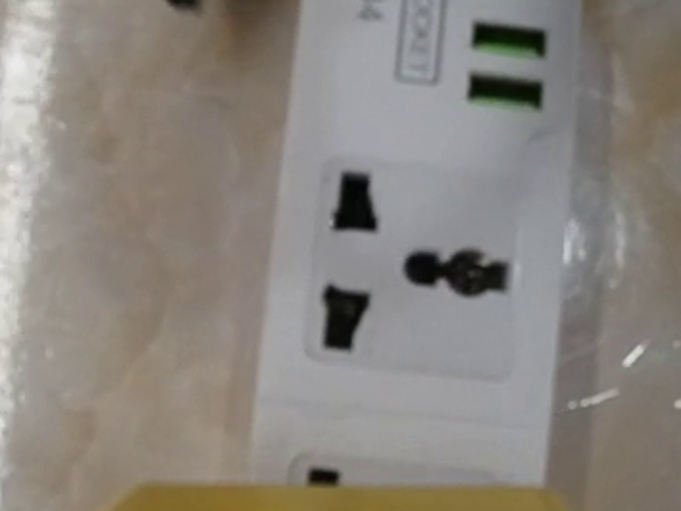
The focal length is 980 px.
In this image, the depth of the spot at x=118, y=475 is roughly eighteen centimetres.
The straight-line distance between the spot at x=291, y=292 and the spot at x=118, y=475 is six centimetres.
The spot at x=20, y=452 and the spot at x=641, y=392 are twelve centimetres apart.
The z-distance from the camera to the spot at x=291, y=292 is sixteen centimetres.
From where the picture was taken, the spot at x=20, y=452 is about eighteen centimetres away.
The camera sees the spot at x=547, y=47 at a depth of seventeen centimetres.
